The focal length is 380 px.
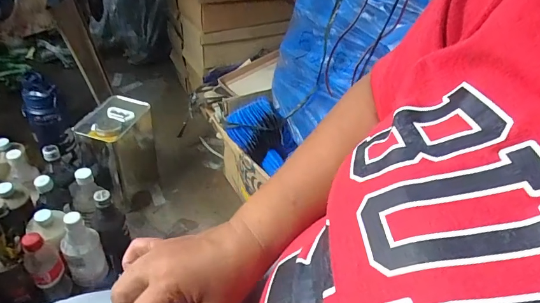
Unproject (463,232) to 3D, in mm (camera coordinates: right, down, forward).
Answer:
(78, 32, 152)

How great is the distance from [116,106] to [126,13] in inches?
25.60

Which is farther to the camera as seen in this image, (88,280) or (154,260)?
(88,280)

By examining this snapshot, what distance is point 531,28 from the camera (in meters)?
0.164

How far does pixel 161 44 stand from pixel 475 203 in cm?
148.1

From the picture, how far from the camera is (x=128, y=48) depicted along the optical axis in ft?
4.722

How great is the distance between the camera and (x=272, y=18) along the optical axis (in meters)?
1.094

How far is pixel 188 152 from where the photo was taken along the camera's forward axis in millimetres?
1131

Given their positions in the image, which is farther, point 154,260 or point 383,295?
point 154,260

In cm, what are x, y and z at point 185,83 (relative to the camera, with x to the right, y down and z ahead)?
(-29.0, -23.5, 130.8)

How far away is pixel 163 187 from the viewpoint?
1.004 m

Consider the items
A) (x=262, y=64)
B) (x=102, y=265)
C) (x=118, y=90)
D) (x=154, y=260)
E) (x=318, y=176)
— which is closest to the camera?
(x=154, y=260)

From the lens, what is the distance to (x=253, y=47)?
113.3 cm

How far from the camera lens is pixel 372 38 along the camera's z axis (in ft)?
2.123

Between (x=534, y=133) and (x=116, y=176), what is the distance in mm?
873

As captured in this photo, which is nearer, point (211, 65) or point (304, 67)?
point (304, 67)

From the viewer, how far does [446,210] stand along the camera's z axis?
16.0 cm

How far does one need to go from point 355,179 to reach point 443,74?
0.073 m

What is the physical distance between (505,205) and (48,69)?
60.67 inches

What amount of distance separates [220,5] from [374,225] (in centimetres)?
92.7

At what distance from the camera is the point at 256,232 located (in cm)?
30.9

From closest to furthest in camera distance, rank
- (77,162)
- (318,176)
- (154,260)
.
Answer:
(154,260) → (318,176) → (77,162)

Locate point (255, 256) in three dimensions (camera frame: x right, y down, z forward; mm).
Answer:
(-12, 83, 301)
